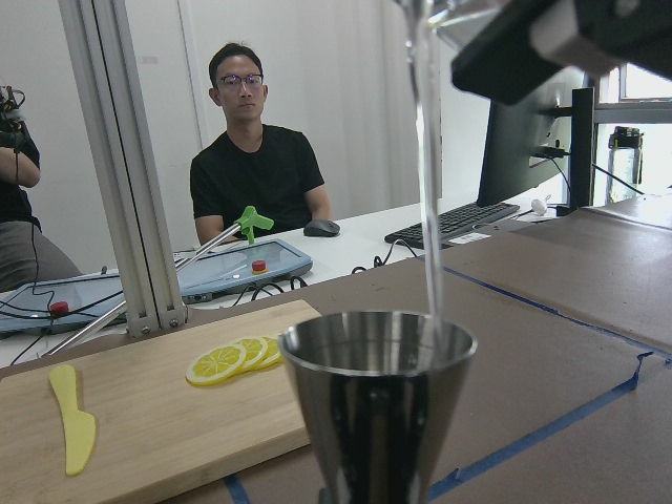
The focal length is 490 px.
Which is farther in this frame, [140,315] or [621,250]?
[621,250]

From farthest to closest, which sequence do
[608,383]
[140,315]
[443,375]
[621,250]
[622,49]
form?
[621,250] → [140,315] → [608,383] → [622,49] → [443,375]

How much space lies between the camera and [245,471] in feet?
1.17

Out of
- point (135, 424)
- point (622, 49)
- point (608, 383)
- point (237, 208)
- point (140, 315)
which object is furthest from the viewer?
point (237, 208)

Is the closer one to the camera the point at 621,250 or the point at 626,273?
the point at 626,273

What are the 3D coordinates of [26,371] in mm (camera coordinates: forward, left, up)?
(525, 334, -126)

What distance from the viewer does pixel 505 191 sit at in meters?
0.98

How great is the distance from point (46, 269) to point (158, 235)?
0.86 meters

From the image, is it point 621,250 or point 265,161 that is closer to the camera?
point 621,250

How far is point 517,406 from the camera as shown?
0.40m

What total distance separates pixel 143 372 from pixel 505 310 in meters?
0.40

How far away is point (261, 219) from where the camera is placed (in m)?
1.27

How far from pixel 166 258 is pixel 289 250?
0.57 m

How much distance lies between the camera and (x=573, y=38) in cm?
18.0

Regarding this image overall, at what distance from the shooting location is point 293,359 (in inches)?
4.91

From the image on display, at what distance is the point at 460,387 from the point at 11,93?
4.088 ft

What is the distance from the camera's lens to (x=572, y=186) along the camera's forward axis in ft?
3.46

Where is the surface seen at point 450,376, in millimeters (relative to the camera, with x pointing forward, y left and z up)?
(118, -28, -30)

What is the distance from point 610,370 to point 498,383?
104 millimetres

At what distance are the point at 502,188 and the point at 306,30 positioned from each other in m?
2.01

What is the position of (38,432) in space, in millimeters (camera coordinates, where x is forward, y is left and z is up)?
(394, 242, -144)

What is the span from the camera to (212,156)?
5.540 ft

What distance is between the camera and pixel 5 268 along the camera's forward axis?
124.4 cm
